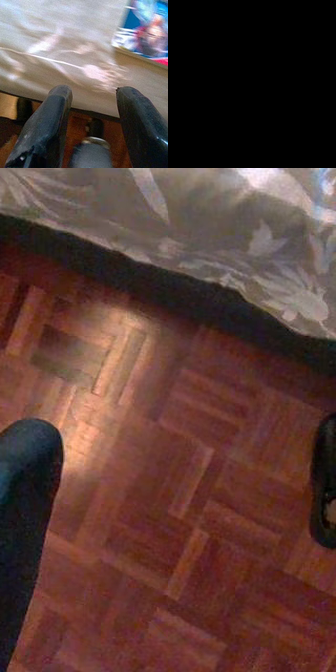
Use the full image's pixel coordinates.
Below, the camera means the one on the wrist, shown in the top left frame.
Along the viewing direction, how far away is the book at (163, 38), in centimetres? 18.3 cm
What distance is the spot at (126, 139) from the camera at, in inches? 3.2 in
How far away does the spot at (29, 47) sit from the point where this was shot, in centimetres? 19.9 cm
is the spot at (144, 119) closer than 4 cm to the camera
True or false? false
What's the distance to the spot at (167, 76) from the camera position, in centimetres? 20.2 cm
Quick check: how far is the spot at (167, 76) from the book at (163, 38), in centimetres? 5.5 cm
